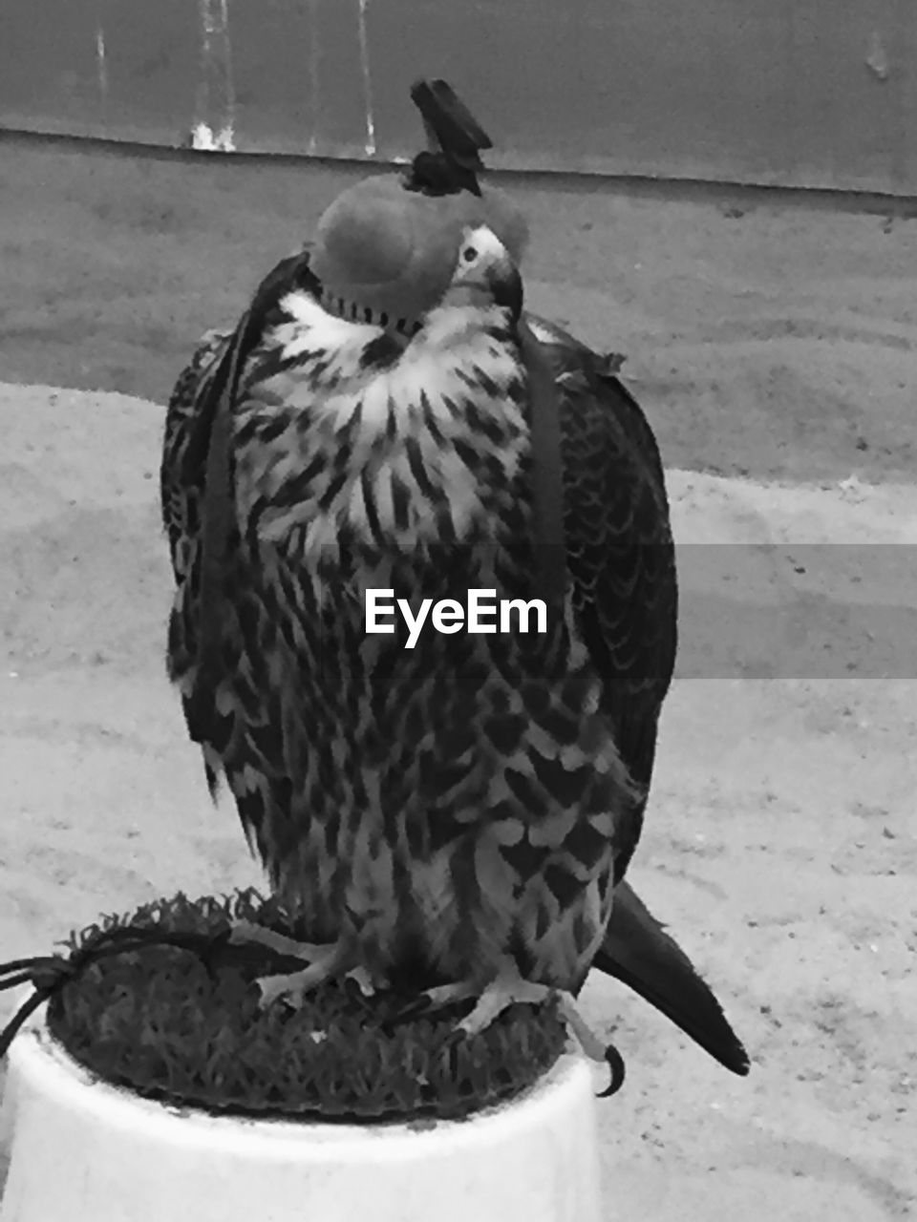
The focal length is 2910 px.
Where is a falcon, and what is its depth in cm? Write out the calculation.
Position in the image: (426, 507)
Endpoints: (418, 90), (492, 1021)
Span in the image = sqrt((492 - 418)**2 + (1021 - 90)**2) = 934 px
Actual span ~ 39.0 cm
Depth = focal length * actual span / span in the image = 2910 * 39.0 / 934 = 121.5 cm
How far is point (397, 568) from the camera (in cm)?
116.7
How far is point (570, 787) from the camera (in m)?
1.247
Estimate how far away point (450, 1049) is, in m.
1.220
